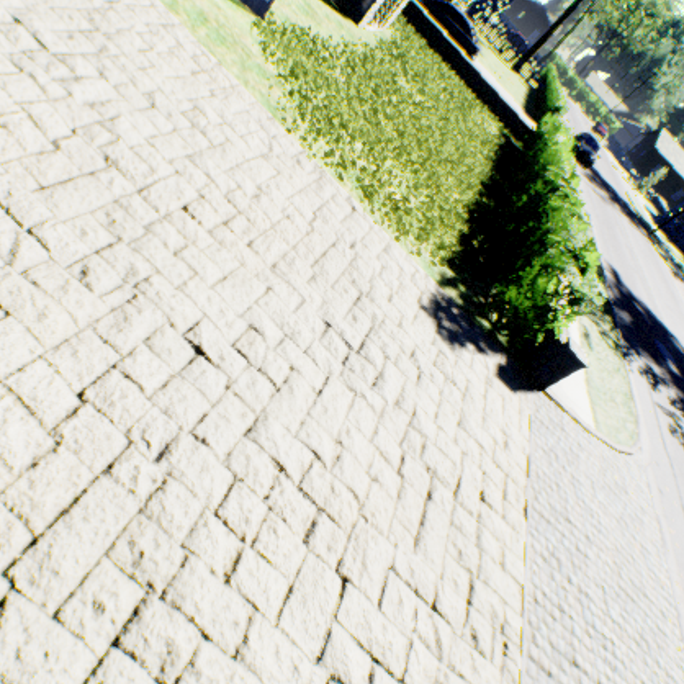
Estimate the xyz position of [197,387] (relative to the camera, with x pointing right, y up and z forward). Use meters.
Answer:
(-1.30, -0.40, 4.62)

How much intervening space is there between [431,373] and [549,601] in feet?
10.2

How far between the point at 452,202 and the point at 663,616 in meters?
9.22

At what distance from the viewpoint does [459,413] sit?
7.43 m

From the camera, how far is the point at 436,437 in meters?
6.69

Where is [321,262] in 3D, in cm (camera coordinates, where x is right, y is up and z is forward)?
(-30, 110, 729)

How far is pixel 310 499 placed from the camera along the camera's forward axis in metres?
4.75

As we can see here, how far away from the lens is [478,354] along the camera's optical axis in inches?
354

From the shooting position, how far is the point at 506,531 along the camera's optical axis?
258 inches

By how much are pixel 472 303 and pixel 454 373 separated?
2.55 m

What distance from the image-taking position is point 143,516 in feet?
11.9

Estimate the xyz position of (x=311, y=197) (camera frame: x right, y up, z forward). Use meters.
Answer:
(-0.49, 2.27, 8.23)

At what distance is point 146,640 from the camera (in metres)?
3.22

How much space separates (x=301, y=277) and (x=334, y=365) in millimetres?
1340

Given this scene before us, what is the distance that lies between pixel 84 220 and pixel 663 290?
31.6 meters

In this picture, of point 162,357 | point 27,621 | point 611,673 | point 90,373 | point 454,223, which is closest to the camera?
point 27,621

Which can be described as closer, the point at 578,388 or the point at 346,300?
the point at 346,300

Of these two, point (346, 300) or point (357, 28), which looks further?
point (357, 28)

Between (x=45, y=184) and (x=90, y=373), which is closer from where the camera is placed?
(x=90, y=373)

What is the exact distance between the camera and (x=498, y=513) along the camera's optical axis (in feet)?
21.8

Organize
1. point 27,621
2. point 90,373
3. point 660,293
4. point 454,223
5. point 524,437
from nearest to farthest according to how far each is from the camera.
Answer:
point 27,621, point 90,373, point 524,437, point 454,223, point 660,293

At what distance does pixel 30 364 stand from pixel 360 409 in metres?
3.44

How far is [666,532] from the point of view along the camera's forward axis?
32.3ft
